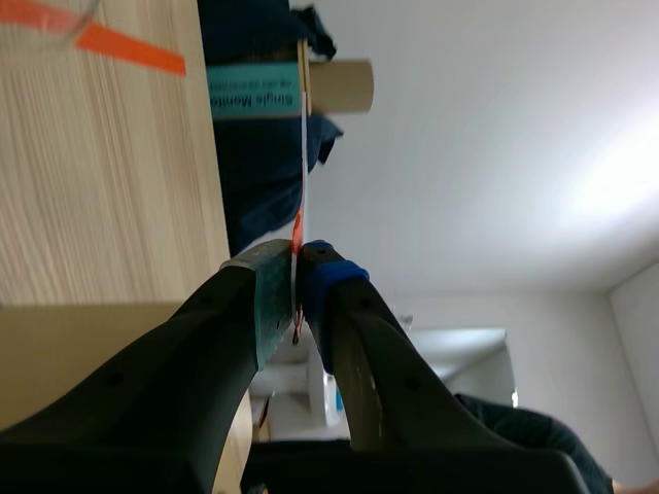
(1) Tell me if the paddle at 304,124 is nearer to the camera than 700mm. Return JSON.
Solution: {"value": true}
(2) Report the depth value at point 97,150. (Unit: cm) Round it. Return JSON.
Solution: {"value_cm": 27}
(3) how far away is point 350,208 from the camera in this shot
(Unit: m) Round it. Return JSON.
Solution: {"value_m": 1.69}
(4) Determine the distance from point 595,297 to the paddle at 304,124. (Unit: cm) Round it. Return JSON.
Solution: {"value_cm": 251}
